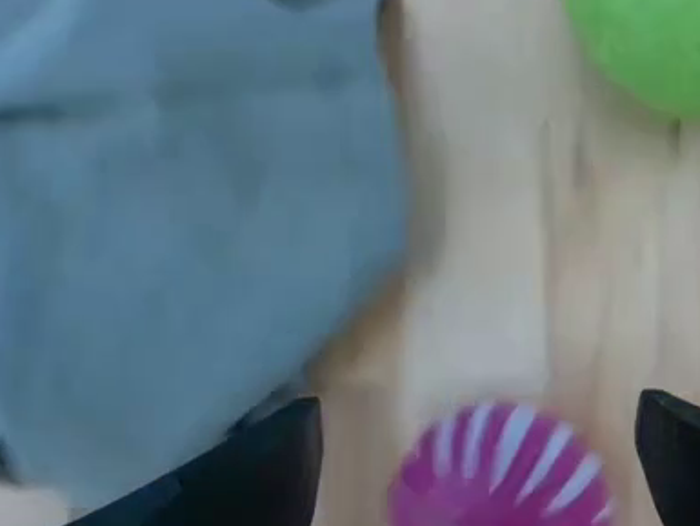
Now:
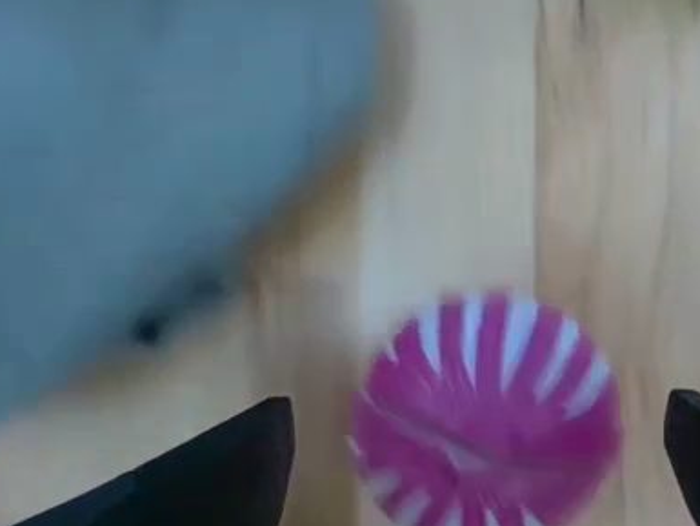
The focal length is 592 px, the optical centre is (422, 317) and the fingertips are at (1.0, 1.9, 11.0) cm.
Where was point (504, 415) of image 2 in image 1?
[500, 506]
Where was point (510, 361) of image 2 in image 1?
[506, 459]
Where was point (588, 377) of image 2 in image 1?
[575, 475]
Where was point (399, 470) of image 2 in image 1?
out of view
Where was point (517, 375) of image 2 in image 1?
[510, 471]
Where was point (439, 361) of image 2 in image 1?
[450, 457]
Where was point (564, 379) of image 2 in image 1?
[551, 478]
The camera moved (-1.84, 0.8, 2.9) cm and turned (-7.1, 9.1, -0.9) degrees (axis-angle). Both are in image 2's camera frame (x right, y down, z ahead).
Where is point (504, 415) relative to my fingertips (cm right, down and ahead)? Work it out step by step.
In image 1: (500, 506)
Lens distortion: small
Corrected for the turn = (500, 506) rotated by (7.1, -9.1, 0.9) degrees = (402, 427)
Disparity in x = 402 − 504 = -102 px
Pixels from centre = 402 − 422 = -20 px
Depth = (focal length × move right − pixels from centre × move ahead) / disparity = (592 × (-1.84) − (-20) × 2.9) / (-102) = (-1089.28 − (-58)) / (-102) = -1031.28 / (-102) = 10.1 cm
Right of the camera = (x − centre x) × depth / focal length = (504 − 422) × 10.1 / 592 = 1.4 cm
Down from the camera = (y − centre y) × depth / focal length = (415 − 317) × 10.1 / 592 = 1.7 cm
From the fingertips = (right, down, depth) − fingertips = (1.4, 1.7, 10.1) − (1.0, 1.9, 11.0) = (0.4, -0.2, -0.9) cm
Is that point where the fingertips would close? yes
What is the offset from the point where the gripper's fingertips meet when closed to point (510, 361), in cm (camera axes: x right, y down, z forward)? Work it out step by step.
In image 1: (506, 459)
Lens distortion: small
Corrected for the turn = (506, 459) rotated by (7.1, -9.1, 0.9) degrees = (409, 383)
Disparity in x = 409 − 510 = -101 px
Pixels from centre = 409 − 422 = -13 px
Depth = (focal length × move right − pixels from centre × move ahead) / disparity = (592 × (-1.84) − (-13) × 2.9) / (-101) = (-1089.28 − (-37.7)) / (-101) = -1051.58 / (-101) = 10.4 cm
Right of the camera = (x − centre x) × depth / focal length = (510 − 422) × 10.4 / 592 = 1.5 cm
Down from the camera = (y − centre y) × depth / focal length = (361 − 317) × 10.4 / 592 = 0.8 cm
From the fingertips = (right, down, depth) − fingertips = (1.5, 0.8, 10.4) − (1.0, 1.9, 11.0) = (0.5, -1.1, -0.6) cm
Is that point where the fingertips would close? maybe
